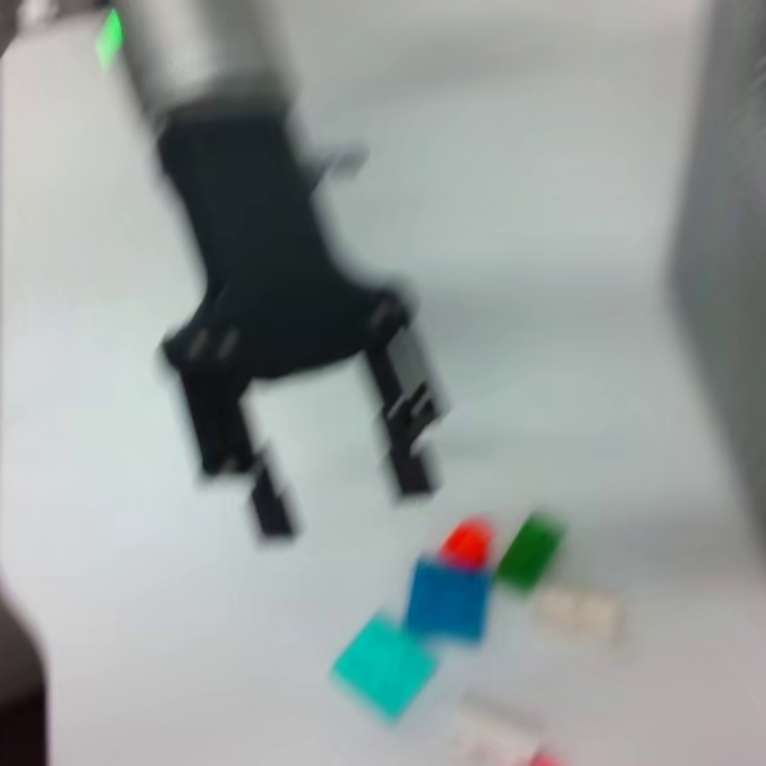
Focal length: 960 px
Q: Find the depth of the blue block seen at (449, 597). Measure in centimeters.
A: about 38.4 cm
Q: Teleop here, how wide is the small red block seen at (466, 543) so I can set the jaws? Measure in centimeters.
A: about 1.8 cm
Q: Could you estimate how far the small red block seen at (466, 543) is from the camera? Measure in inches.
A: about 15.6 in
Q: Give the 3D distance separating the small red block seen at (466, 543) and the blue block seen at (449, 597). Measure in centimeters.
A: about 2.4 cm
